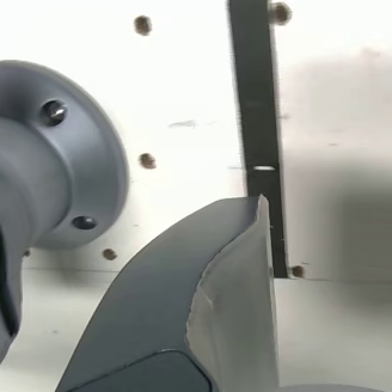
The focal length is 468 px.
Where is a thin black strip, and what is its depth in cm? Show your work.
Location: (256, 124)
Edge pixels: (241, 136), (278, 133)
Span in the image = sqrt((278 - 241)^2 + (136 - 133)^2) = 37 px
Actual span: about 1.9 cm
Distance from the camera = focal length * actual span / span in the image = 468 * 1.9 / 37 = 24.0 cm
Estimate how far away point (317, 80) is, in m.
0.21
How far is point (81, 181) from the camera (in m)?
0.24
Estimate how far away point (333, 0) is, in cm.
19.7
